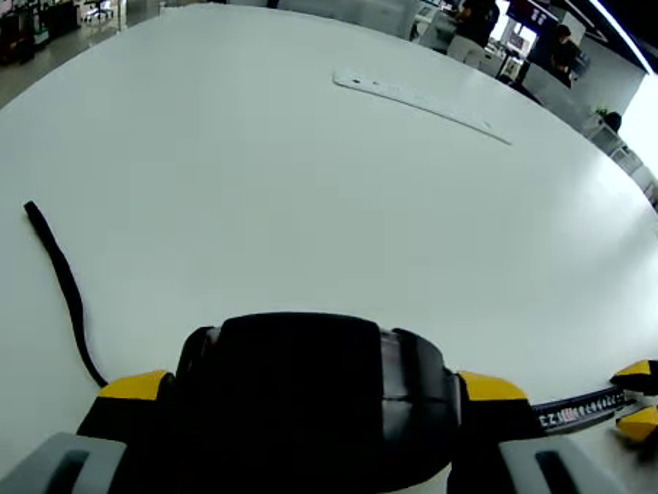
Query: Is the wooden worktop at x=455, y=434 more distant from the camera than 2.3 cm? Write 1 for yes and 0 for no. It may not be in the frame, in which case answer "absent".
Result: absent
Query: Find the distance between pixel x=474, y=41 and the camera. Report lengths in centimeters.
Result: 202.5
